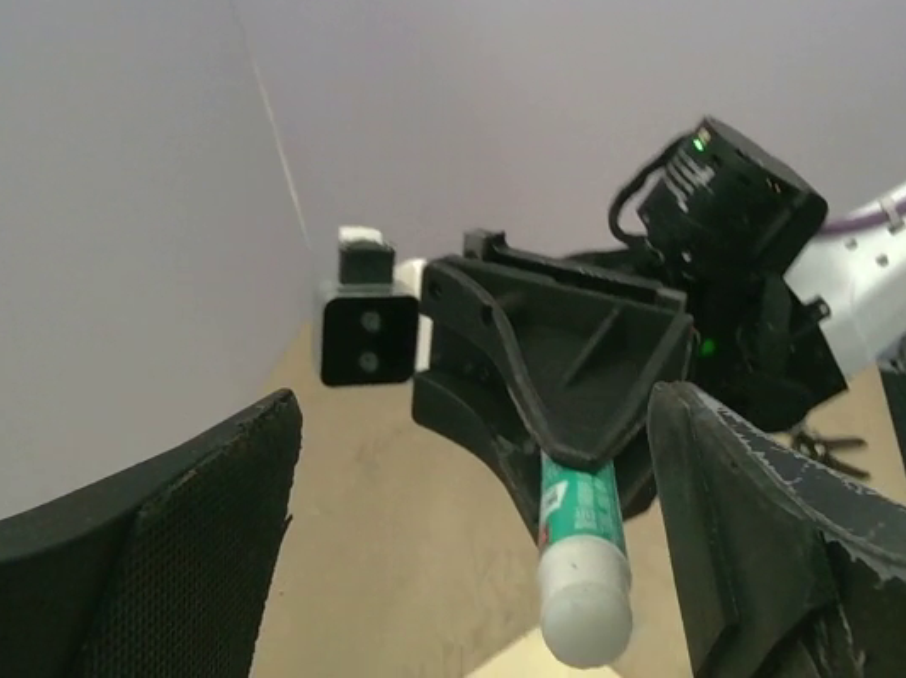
distance left right from fingers to the glue stick near (587, 619)? I need it in millimetres. No need to be exact. Use signs: + is right. -> +19
